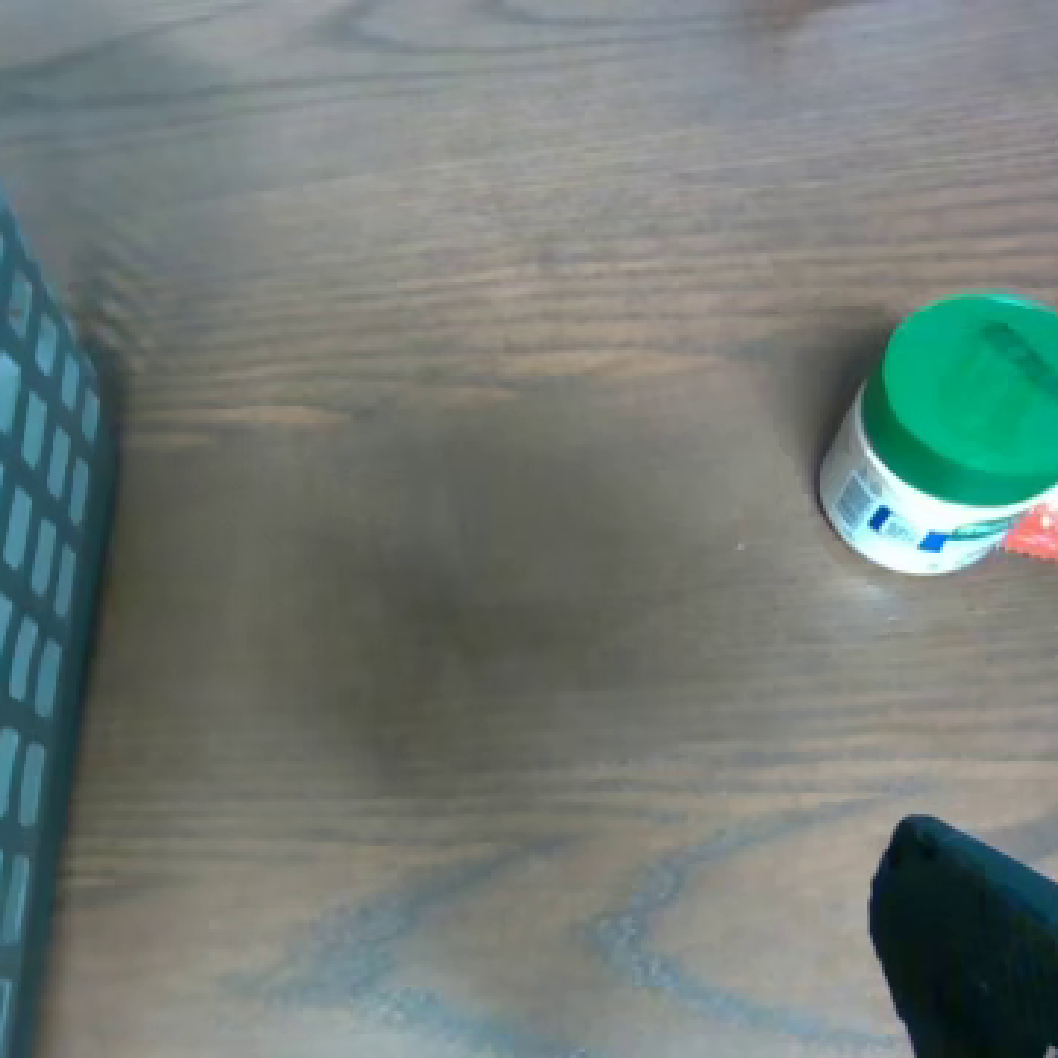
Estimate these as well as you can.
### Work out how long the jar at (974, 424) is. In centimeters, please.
I'd put the jar at (974, 424) at 9.7 centimeters.

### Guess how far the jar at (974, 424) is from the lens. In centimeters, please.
28.6 centimeters or so.

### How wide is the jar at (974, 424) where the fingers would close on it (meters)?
Around 0.061 meters, I'd say.

